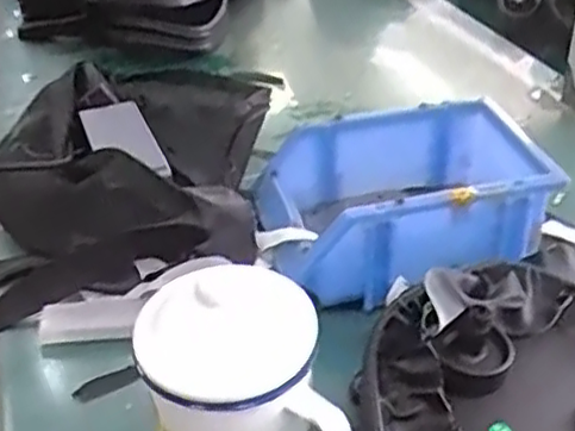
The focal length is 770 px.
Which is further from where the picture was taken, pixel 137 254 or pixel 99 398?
pixel 137 254

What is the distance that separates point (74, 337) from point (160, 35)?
49.0cm

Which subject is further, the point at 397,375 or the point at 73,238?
the point at 73,238

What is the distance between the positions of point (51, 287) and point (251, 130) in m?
0.183

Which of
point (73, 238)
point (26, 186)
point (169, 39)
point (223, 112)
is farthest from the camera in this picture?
point (169, 39)

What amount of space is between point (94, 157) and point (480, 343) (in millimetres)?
297

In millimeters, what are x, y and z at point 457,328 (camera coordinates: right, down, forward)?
(81, 53, 366)

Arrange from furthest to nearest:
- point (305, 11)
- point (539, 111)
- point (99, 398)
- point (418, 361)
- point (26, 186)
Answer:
point (305, 11)
point (539, 111)
point (26, 186)
point (99, 398)
point (418, 361)

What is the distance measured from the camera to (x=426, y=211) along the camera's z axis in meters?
0.459

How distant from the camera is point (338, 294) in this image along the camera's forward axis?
0.482 metres

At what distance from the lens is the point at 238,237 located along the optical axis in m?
0.504

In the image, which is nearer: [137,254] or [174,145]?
[137,254]

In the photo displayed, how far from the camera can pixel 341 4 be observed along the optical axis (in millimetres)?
1221

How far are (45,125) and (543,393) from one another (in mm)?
468

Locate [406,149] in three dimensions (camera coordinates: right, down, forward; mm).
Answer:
(88, -49, 567)

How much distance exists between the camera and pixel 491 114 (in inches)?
22.15

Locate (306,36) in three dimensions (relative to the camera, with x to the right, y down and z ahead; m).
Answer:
(0.032, -0.305, 1.302)

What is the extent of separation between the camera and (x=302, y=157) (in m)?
0.546

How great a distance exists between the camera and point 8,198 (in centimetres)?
55.9

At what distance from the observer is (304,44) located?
1.299 m

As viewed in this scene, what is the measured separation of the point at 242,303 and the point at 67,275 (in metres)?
0.193

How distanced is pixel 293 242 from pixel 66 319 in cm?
15.0

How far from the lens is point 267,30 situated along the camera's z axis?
124.5 centimetres
